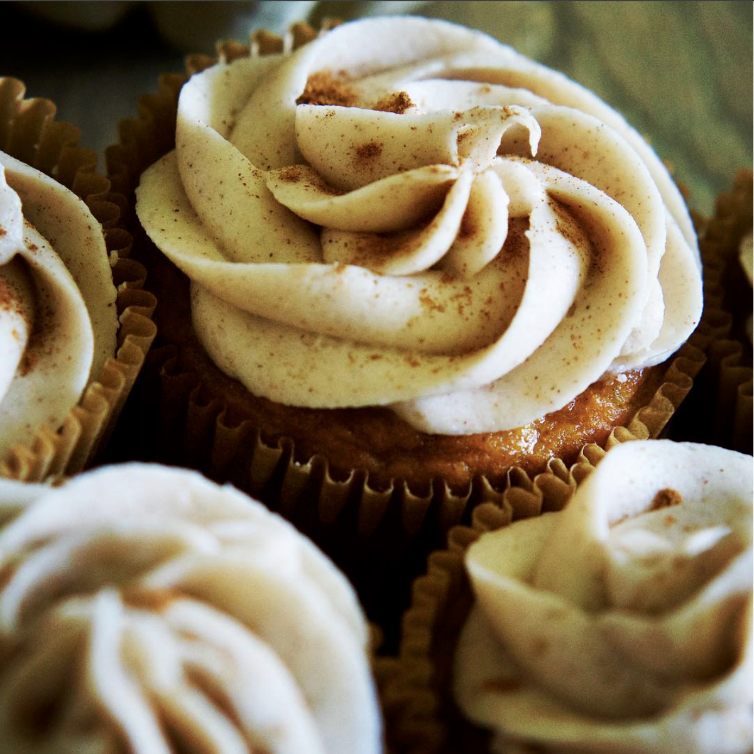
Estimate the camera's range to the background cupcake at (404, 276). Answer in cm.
Approximately 15.6 cm.

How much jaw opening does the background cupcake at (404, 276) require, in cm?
Approximately 6.2 cm.

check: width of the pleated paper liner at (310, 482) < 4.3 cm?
No.

